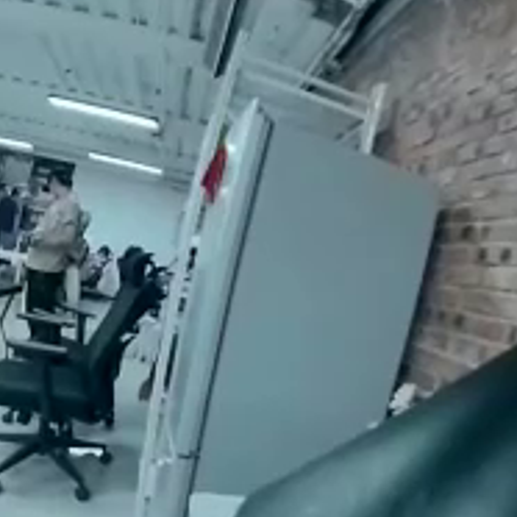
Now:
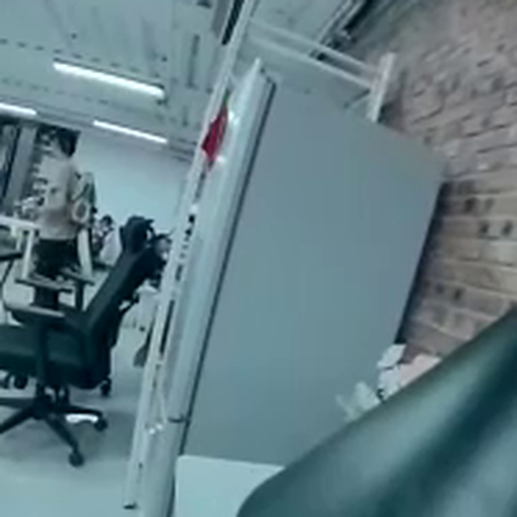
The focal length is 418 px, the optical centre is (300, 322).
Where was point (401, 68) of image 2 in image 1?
[393, 97]
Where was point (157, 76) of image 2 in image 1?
[151, 109]
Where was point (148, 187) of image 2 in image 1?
[145, 218]
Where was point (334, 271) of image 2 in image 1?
[337, 302]
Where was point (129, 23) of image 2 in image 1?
[122, 57]
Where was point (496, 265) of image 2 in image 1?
[495, 291]
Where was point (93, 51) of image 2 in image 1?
[87, 85]
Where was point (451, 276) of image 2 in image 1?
[452, 303]
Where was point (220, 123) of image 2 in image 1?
[220, 159]
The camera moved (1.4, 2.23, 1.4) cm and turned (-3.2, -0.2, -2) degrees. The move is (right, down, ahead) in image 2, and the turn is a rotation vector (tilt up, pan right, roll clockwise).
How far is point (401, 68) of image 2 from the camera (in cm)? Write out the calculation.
In image 1: (393, 97)
Lens distortion: too large to triangulate
Depth by eye ≈ 154.1 cm
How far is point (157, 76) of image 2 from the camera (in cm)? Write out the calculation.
In image 1: (151, 109)
Lens distortion: too large to triangulate
Depth by eye ≈ 376.7 cm
